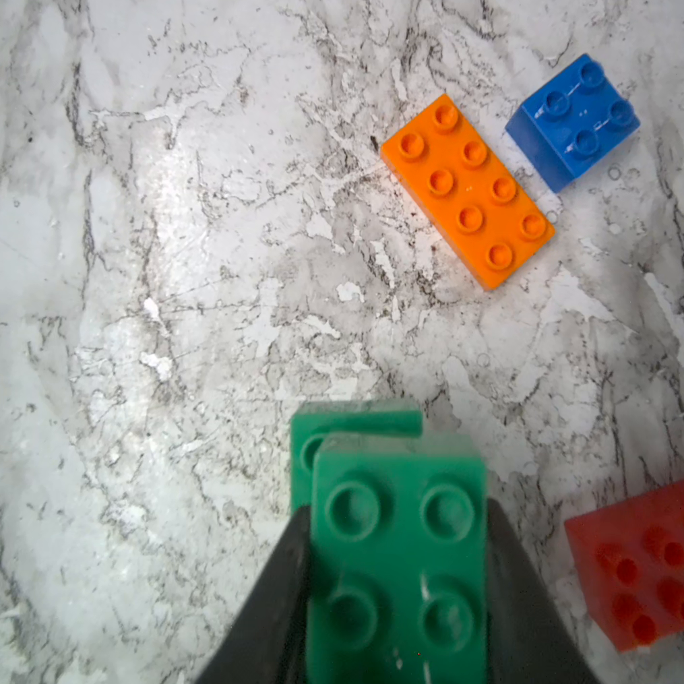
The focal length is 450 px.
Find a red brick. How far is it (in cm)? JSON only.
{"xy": [679, 557], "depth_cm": 14.4}
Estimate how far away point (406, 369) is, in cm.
16.6
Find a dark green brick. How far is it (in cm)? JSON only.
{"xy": [400, 557], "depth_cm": 7.7}
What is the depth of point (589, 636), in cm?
16.1
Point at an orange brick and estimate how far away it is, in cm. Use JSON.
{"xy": [467, 189], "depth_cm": 16.5}
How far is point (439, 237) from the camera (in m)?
0.172
